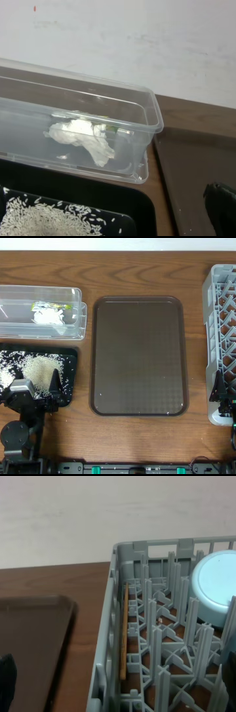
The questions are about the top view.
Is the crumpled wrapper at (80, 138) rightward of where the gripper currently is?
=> no
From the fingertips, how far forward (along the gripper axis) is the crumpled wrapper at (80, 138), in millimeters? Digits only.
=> 179
